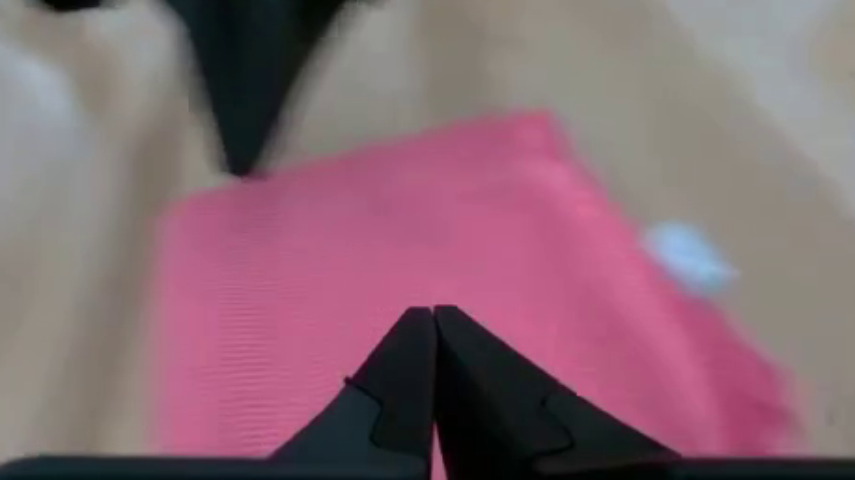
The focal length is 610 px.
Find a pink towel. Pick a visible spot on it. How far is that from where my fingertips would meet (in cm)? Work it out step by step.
Where the fingertips would meet: pixel (429, 330), depth: about 10.9 cm
Pink towel: pixel (462, 217), depth: about 21.3 cm
Ahead = object depth - fingertip depth = 21.3 - 10.9 = 10.4 cm
Right of the fingertips: about 2.1 cm
Down from the fingertips: about -2.2 cm
Straight-line distance = sqrt(ahead^2 + right^2 + down^2) = sqrt(10.4^2 + 2.1^2 + (-2.2)^2) = 10.8 cm
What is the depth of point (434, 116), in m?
0.26
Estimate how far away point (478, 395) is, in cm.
7.2
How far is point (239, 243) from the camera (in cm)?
21.6
